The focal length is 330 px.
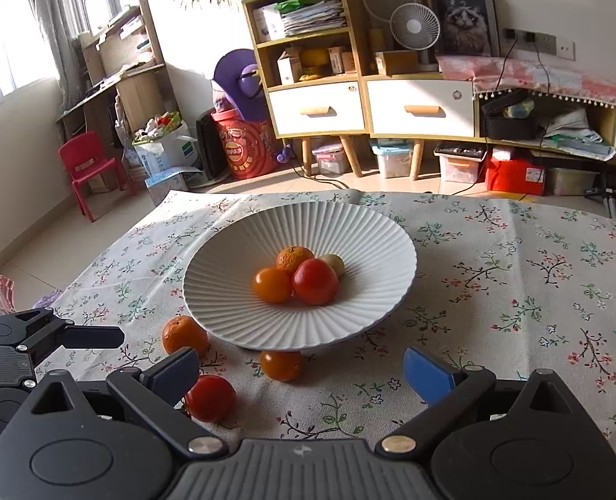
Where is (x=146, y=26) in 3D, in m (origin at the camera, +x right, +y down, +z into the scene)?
(-0.885, -1.276, 1.351)

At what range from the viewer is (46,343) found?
0.530 ft

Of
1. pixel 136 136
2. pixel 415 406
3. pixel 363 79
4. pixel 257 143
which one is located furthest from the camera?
pixel 136 136

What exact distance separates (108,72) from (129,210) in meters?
1.195

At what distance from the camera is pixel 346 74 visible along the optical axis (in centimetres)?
108.8

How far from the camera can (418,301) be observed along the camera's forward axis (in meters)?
0.267

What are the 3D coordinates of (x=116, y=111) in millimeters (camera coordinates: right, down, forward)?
(-1023, -770, 1436)

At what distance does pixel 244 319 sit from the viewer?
24.8 cm

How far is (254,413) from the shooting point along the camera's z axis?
0.689 feet

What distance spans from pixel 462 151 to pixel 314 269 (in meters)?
0.962

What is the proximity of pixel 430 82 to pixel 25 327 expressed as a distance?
109.9 centimetres

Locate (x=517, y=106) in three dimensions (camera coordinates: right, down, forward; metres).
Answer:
(0.640, -0.453, 0.783)

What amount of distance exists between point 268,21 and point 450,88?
2.204ft

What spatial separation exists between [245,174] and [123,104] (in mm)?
818

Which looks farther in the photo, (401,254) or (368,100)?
(368,100)

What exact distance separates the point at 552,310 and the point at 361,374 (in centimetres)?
17.2

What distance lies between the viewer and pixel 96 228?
4.804 ft

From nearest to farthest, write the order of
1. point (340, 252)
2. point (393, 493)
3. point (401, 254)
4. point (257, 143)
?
point (393, 493) → point (401, 254) → point (340, 252) → point (257, 143)

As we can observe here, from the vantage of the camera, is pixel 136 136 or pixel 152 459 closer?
pixel 152 459

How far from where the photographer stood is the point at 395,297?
22.8 cm

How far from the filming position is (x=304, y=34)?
3.092 ft

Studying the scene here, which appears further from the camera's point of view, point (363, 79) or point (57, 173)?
point (57, 173)

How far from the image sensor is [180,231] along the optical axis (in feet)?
1.517
